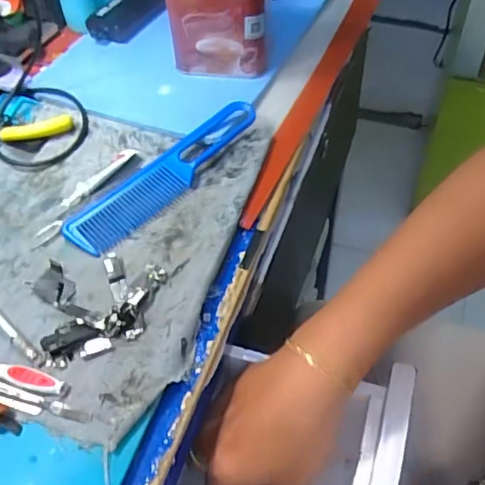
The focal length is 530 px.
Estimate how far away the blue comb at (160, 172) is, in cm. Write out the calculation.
Opposite edges: (73, 245), (255, 114)
Physical size ≈ 18.0 cm
Size in the image = √((255 - 73)² + (245 - 114)²) = 224 px
Distance = focal length × physical size / size in the image = 530 × 18.0 / 224 = 42.6 cm
